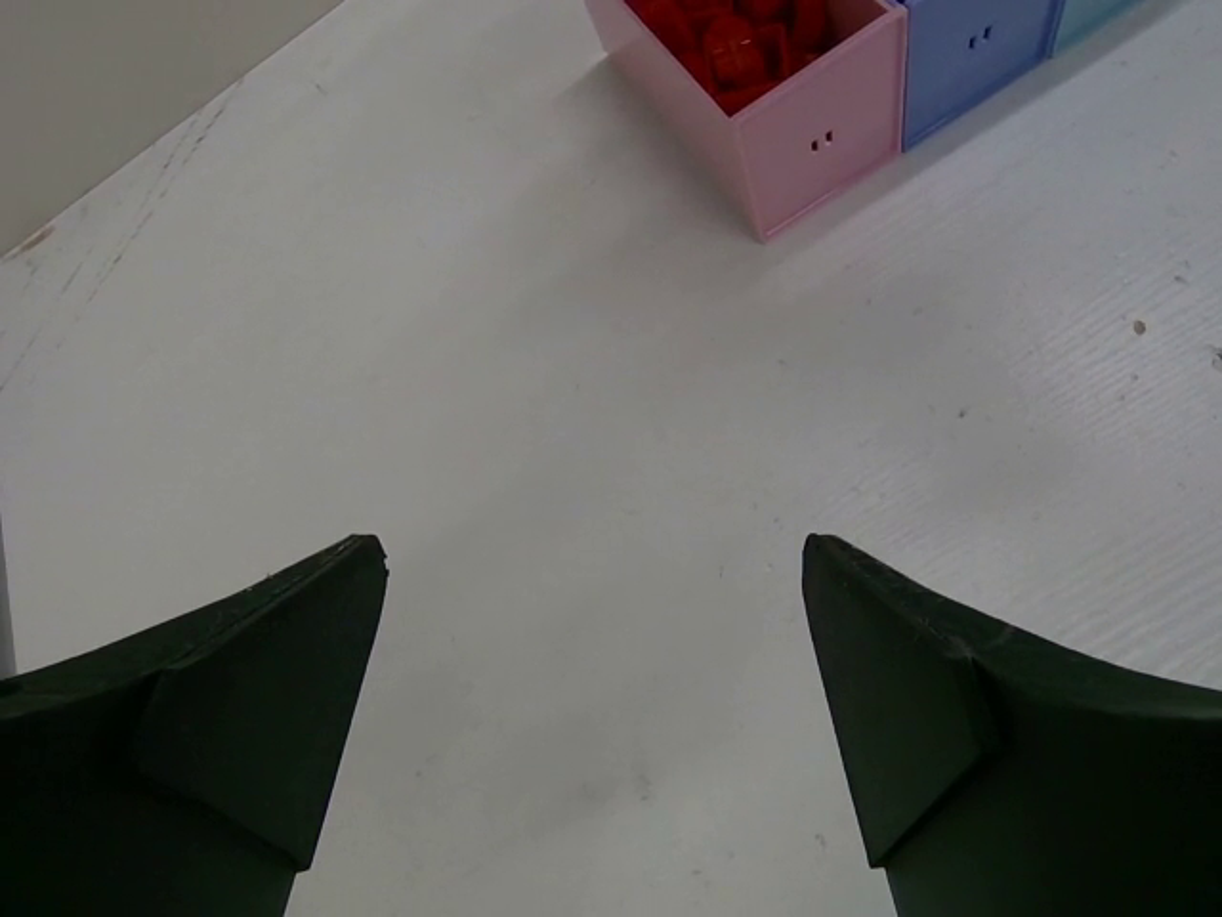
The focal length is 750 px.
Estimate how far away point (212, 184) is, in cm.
48.8
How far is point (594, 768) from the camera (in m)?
0.28
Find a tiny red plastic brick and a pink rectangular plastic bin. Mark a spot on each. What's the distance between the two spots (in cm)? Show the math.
Tiny red plastic brick: pixel (736, 62), depth ≈ 29.4 cm
Pink rectangular plastic bin: pixel (825, 128), depth ≈ 30.0 cm
Offset across the image ≈ 4.4 cm
Depth offset = 30.0 - 29.4 = 0.6 cm
Straight-line distance = √(offset across the image² + depth offset²) = √(4.4² + 0.6²) = 4.4 cm
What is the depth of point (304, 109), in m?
0.48
